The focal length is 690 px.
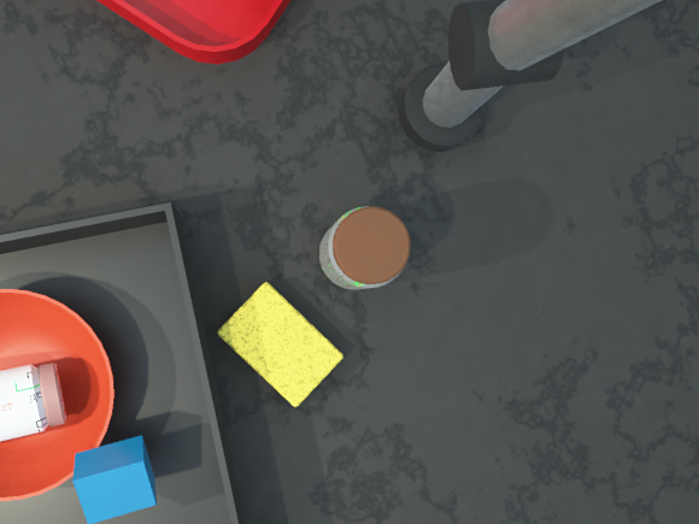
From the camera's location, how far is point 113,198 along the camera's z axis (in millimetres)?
664

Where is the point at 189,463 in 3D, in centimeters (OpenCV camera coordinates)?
(-15.5, 19.5, 65.6)

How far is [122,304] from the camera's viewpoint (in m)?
0.656

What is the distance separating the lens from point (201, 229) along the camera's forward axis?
2.211ft

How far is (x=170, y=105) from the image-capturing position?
67.7 centimetres

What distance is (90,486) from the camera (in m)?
0.557

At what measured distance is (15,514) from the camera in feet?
2.072

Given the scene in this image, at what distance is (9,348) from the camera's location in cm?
63.6

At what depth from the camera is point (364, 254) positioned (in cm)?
57.9

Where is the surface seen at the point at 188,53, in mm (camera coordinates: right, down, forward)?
(-156, -201, 669)

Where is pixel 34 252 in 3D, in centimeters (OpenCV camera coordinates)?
(-30.0, -0.9, 64.8)

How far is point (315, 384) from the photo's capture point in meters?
0.652
